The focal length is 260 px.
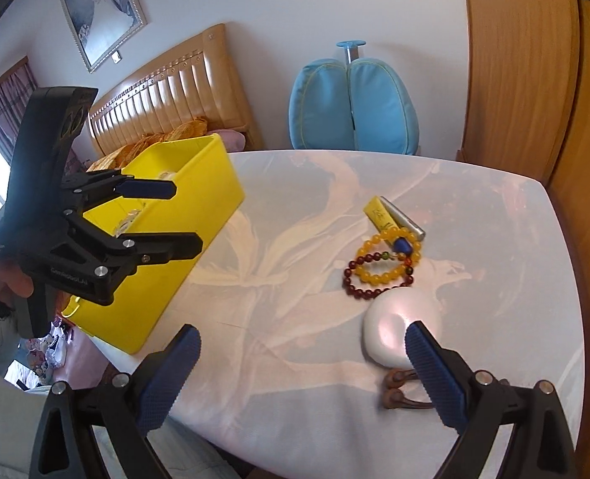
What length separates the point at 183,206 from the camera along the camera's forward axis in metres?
0.318

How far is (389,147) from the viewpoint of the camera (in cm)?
77.1

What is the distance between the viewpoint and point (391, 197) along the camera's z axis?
351 millimetres

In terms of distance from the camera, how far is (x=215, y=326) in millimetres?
285

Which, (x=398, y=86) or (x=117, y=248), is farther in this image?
(x=398, y=86)

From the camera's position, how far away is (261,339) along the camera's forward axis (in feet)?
0.857

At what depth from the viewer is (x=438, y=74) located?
0.783 metres

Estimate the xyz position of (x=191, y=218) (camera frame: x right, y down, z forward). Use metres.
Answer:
(-0.143, -0.030, 0.335)

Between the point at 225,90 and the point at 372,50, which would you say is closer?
the point at 372,50

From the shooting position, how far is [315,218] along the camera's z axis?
0.361 metres

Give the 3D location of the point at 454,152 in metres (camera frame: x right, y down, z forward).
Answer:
(0.785, -0.443, 1.036)

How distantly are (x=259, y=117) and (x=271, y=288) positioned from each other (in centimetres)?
125.1

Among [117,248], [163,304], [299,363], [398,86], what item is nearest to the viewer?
[117,248]

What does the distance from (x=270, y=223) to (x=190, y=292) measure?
0.501 ft

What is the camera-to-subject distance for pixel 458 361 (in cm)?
7.2

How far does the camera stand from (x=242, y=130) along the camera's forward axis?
123.2 cm

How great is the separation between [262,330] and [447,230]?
26.1 cm

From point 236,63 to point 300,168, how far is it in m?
1.022

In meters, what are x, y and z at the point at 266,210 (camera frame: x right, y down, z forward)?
(-0.044, -0.045, 0.397)

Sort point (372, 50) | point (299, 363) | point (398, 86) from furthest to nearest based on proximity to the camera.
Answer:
1. point (372, 50)
2. point (398, 86)
3. point (299, 363)

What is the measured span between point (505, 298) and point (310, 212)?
28.7 centimetres

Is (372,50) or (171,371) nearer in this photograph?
(171,371)

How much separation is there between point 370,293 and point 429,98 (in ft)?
3.483
